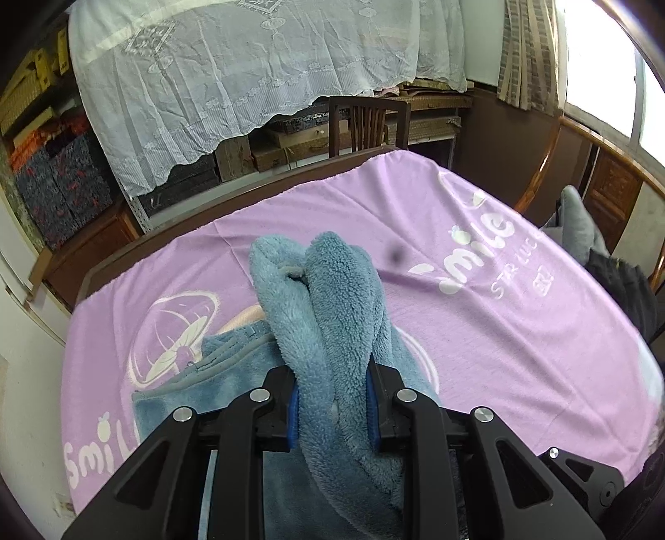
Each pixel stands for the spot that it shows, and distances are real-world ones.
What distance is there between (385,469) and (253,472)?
0.155ft

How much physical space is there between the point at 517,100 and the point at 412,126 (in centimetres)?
64.1

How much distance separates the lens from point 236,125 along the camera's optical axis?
80.2 centimetres

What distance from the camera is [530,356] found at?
8.54 inches

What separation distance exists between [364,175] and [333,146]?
589mm

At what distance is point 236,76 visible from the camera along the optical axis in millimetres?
663

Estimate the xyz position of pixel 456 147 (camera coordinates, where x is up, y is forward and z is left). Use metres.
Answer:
(0.900, 1.402, -0.829)

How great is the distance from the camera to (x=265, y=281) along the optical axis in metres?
0.117

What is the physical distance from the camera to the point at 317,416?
0.083 meters

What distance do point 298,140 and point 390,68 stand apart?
577 millimetres

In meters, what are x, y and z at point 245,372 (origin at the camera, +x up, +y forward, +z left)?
(-0.075, 0.194, 0.072)

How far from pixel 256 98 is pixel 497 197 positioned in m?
1.425

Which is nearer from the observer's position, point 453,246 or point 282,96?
point 453,246

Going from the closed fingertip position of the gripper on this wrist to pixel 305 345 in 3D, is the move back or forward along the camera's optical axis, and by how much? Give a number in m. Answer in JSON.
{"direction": "back", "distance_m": 0.033}

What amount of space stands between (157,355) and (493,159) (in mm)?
1713

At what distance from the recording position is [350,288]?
4.43 inches

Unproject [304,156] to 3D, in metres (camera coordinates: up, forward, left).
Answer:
(0.584, 1.087, 0.134)

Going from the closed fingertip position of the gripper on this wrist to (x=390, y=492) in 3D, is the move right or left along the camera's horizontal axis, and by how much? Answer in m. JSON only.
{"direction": "right", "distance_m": 0.021}

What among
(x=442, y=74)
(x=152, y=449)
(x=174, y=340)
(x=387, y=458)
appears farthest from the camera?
(x=442, y=74)

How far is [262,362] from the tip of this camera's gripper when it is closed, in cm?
9.2

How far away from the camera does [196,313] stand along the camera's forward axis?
0.300m

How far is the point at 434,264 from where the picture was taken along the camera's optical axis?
1.058 feet

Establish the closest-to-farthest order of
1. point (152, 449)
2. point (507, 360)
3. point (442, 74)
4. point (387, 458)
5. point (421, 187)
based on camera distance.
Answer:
1. point (152, 449)
2. point (387, 458)
3. point (507, 360)
4. point (421, 187)
5. point (442, 74)

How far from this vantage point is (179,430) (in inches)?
2.16

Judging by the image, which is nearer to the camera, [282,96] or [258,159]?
[282,96]

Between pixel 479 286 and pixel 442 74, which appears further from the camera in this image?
pixel 442 74

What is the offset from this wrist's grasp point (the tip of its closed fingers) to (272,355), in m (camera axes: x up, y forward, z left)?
(-0.025, 0.067, 0.049)
